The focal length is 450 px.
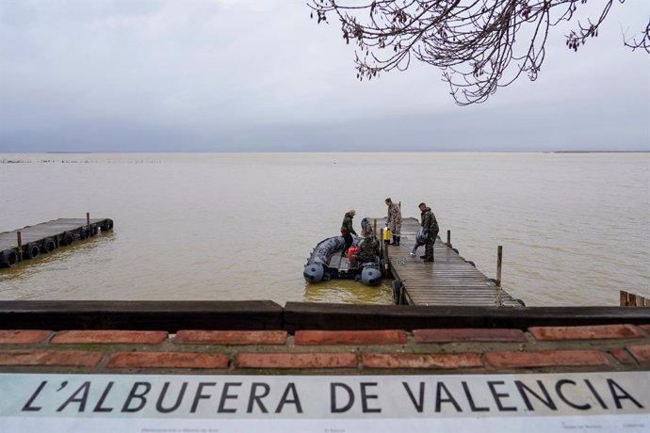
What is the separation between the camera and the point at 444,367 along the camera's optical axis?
185 cm

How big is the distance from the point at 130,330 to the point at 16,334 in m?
0.49

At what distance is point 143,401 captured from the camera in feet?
5.43

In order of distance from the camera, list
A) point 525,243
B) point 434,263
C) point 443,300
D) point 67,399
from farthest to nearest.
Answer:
1. point 525,243
2. point 434,263
3. point 443,300
4. point 67,399

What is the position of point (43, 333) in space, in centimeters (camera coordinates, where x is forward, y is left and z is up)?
(207, 130, -54)

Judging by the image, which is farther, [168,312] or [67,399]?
[168,312]

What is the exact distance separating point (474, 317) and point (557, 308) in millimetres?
470

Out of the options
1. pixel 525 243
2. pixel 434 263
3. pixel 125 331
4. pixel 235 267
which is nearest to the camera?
pixel 125 331

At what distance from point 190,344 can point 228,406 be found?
46cm

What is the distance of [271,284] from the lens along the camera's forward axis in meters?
13.6

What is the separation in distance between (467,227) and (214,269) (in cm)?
1391

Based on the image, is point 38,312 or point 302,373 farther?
point 38,312

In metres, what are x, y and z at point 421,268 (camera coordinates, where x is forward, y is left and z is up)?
(11.95, -2.58, -1.40)

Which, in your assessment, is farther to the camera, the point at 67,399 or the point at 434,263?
the point at 434,263

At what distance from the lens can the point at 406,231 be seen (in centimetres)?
1925

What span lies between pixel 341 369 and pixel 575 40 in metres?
3.71

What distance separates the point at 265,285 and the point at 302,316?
1136cm

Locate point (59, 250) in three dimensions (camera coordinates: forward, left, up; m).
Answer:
(18.38, 10.89, -1.41)

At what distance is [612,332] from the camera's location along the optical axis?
6.88ft

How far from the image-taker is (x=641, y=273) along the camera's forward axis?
14.5 metres

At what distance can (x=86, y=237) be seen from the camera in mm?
20891

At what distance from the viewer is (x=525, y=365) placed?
185cm

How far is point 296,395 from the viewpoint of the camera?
1693mm
